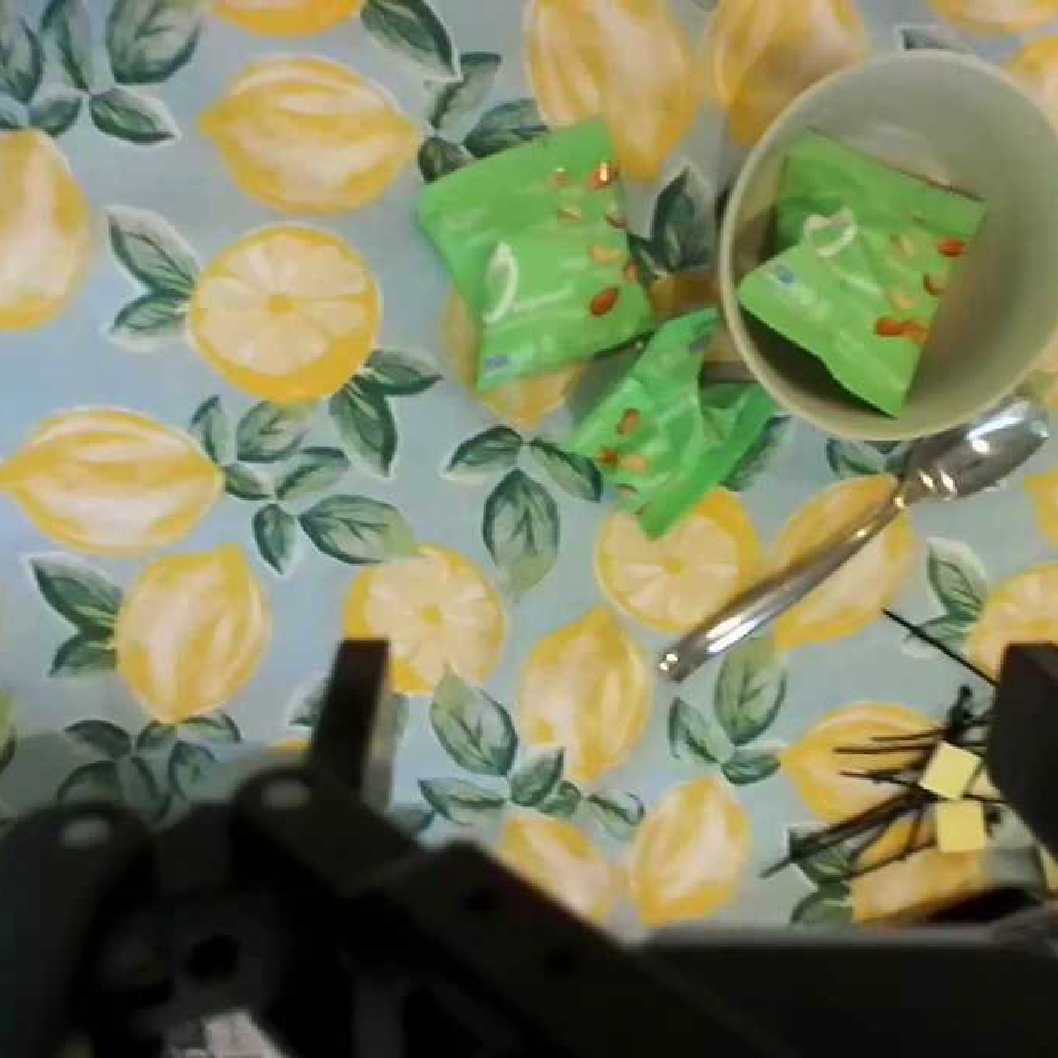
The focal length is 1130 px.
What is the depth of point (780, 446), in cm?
52.3
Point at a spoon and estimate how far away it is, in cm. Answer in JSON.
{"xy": [964, 459], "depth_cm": 51.2}
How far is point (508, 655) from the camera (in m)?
0.543
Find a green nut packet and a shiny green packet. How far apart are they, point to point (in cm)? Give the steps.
Green nut packet: at (875, 228), depth ≈ 46.9 cm
Shiny green packet: at (520, 217), depth ≈ 46.7 cm
Offset across the image ≈ 14.8 cm
Depth offset = 46.9 − 46.7 = 0.2 cm
Straight-line distance = √(offset across the image² + depth offset²) = √(14.8² + 0.2²) = 14.8 cm
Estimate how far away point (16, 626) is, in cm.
51.8
